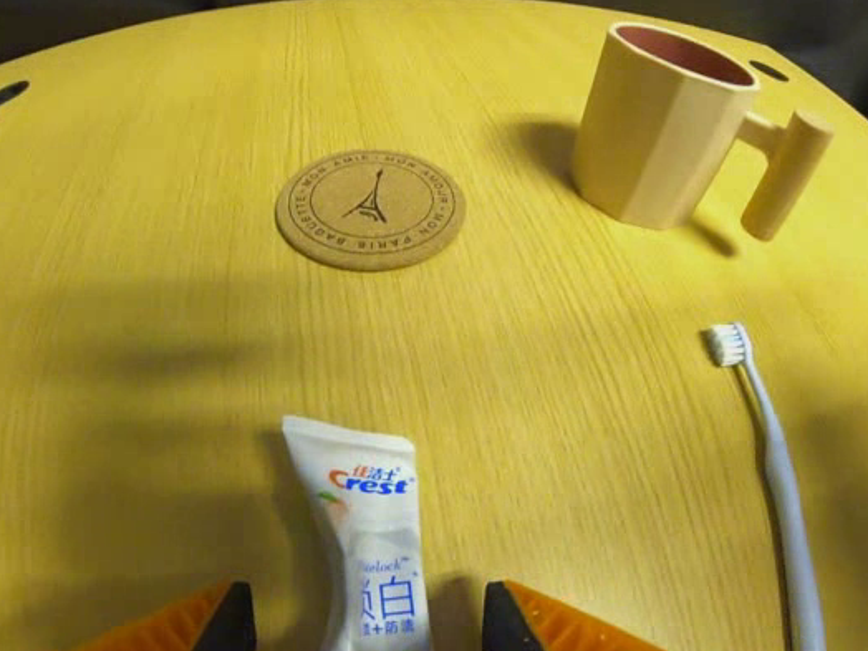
Prompt: If this photo were rotated 90 degrees clockwise, would the cup end up nearer the bottom or top?
Options: top | bottom
Response: bottom

Prompt: Imagine wiping the image blank with a sideways stroke beginning at the left border. Does the cup vanish ahead of the centre point?
Options: no | yes
Response: no

